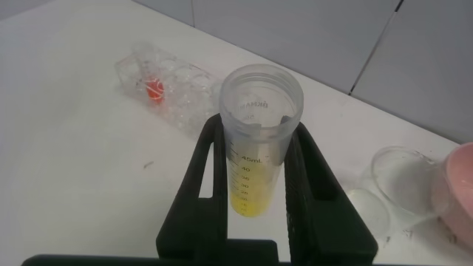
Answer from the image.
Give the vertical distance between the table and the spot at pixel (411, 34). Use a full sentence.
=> Relative to the table, the height of the spot at pixel (411, 34) is 5.5 inches.
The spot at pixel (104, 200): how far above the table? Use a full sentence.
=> Measured up from the table, the spot at pixel (104, 200) is at 0.0 inches.
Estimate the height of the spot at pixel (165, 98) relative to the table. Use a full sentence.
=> Relative to the table, the height of the spot at pixel (165, 98) is 1.3 inches.
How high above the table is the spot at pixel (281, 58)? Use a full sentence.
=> Relative to the table, the height of the spot at pixel (281, 58) is 0.7 inches.
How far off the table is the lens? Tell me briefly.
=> The camera is 12.9 inches above the table.
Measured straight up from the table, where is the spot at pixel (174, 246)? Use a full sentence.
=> Measured up from the table, the spot at pixel (174, 246) is at 10.1 inches.
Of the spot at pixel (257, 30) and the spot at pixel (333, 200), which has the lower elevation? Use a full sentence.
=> Of the spot at pixel (257, 30) and the spot at pixel (333, 200), the spot at pixel (257, 30) is lower.
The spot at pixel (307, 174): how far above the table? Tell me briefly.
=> The spot at pixel (307, 174) is 9.7 inches above the table.
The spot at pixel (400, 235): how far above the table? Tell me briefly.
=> The spot at pixel (400, 235) is 0.0 inches above the table.
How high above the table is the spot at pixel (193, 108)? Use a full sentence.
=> Measured up from the table, the spot at pixel (193, 108) is at 0.8 inches.
